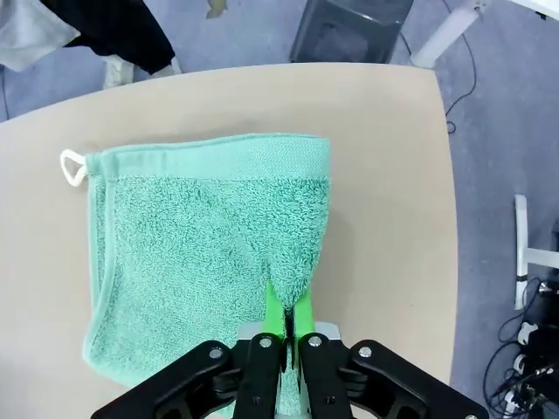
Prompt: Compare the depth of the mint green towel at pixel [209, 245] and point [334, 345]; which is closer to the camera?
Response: Point [334, 345].

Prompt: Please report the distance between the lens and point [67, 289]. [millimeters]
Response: 213 millimeters.

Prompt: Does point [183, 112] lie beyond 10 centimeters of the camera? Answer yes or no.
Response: Yes.

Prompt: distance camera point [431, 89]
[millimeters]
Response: 219 millimeters.

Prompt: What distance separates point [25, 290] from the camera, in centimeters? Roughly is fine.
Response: 21 centimeters.

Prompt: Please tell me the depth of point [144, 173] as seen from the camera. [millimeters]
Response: 179 millimeters.

